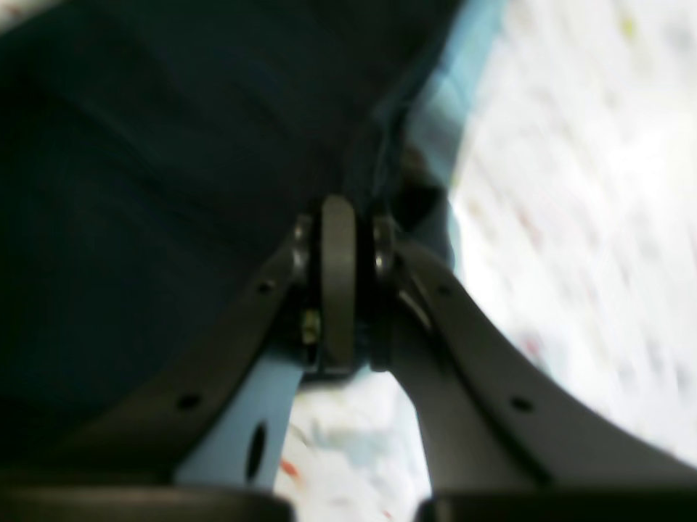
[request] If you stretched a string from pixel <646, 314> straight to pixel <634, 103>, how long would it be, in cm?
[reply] 10.6 cm.
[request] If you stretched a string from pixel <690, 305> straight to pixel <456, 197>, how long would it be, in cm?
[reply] 12.5 cm.
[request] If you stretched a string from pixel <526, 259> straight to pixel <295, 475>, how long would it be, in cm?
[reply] 18.3 cm.
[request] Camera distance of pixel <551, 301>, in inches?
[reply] 8.1 in.
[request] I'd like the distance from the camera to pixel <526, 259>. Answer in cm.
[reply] 20.9 cm.
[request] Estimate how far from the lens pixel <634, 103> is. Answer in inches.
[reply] 7.7 in.
